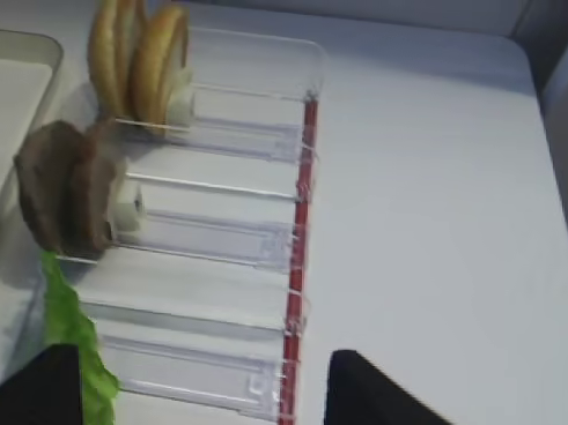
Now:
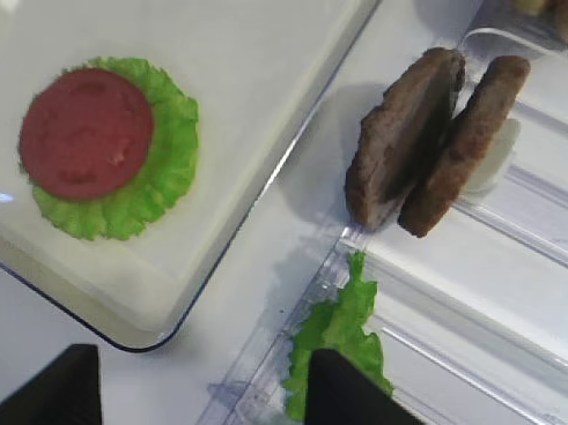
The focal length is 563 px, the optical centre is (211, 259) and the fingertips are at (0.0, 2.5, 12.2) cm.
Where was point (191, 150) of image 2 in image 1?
out of view
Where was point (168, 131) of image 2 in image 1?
out of view
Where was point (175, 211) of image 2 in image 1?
out of view
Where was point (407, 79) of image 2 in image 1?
[38, 131]
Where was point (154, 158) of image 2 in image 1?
out of view
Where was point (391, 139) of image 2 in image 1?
[35, 161]
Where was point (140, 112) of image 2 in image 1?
out of view
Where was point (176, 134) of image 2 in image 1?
out of view
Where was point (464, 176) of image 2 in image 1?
[89, 170]
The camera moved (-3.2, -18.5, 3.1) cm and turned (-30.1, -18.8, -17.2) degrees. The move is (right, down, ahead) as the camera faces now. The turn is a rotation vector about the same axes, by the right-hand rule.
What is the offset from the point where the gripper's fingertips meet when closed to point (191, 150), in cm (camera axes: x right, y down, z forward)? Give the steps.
In image 1: out of view, so can't triangulate
Depth by eye ≈ 33.4 cm
Right of the camera = (x - centre x) · depth / focal length = (191 - 211) · 33.4 / 563 = -1.2 cm
Down from the camera = (y - centre y) · depth / focal length = (150 - 259) · 33.4 / 563 = -6.5 cm
From the fingertips = (right, down, depth) - fingertips = (-1.2, -6.5, 33.4) - (0.0, 2.5, 12.2) = (-1.2, -9.0, 21.2) cm
Between the fingers? no
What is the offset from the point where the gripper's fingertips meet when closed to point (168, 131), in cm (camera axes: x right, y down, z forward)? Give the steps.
In image 1: out of view, so can't triangulate
Depth by eye ≈ 34.0 cm
Right of the camera = (x - centre x) · depth / focal length = (168 - 211) · 34.0 / 563 = -2.6 cm
Down from the camera = (y - centre y) · depth / focal length = (131 - 259) · 34.0 / 563 = -7.7 cm
From the fingertips = (right, down, depth) - fingertips = (-2.6, -7.7, 34.0) - (0.0, 2.5, 12.2) = (-2.6, -10.2, 21.8) cm
Between the fingers? no
